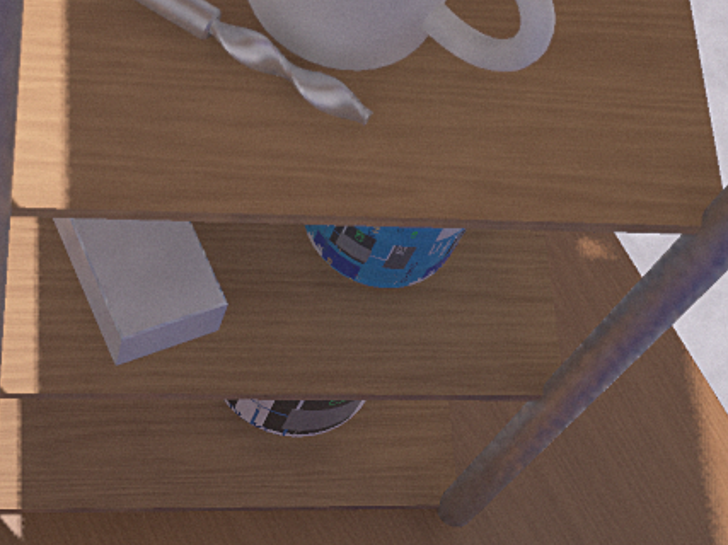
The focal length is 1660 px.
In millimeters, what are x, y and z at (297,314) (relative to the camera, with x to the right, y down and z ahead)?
(-27, 17, 673)

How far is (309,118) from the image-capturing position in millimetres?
523

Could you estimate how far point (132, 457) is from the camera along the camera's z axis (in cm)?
80.1

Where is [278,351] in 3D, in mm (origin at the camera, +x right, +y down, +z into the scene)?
(-34, 32, 664)

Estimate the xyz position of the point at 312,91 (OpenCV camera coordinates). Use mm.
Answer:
(-16, -57, 518)

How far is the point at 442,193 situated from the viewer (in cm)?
52.2

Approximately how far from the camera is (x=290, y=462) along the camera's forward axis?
81.7 centimetres

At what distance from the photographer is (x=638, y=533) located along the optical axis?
0.850 m

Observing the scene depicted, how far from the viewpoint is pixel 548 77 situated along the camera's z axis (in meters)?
0.549

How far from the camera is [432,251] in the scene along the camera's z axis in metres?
0.653

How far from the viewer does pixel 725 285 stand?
1763 mm

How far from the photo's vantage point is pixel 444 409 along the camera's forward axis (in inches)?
33.36
